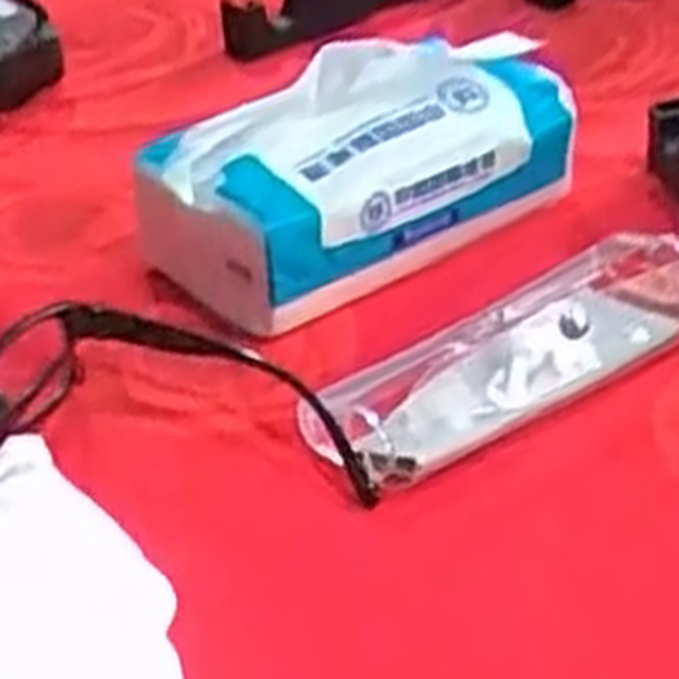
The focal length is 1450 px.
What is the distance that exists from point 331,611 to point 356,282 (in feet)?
0.552

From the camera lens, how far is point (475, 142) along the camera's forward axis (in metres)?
0.554

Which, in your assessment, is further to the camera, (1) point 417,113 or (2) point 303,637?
(1) point 417,113

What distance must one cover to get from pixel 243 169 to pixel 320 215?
3.8 cm

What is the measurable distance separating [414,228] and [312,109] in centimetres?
5.9

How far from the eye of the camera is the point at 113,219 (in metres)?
0.612

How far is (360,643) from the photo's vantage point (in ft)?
1.308

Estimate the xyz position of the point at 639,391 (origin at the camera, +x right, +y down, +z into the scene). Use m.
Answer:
(0.100, 0.018, 0.490)

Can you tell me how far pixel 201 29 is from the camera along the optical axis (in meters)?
0.750

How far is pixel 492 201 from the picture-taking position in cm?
57.0

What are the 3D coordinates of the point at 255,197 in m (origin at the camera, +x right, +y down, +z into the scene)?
(-0.030, -0.050, 0.524)

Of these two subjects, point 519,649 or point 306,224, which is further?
point 306,224

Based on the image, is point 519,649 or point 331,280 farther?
point 331,280

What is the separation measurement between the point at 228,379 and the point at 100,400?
5.1 centimetres

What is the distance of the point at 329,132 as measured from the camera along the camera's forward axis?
548 millimetres

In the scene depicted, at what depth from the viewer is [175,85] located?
75.7cm

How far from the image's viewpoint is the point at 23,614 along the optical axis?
1.227 ft

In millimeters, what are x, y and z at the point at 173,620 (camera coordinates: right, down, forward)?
(-46, 78, 397)

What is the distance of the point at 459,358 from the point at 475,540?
8.5cm

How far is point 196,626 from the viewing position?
400mm

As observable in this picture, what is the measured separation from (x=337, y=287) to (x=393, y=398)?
69mm
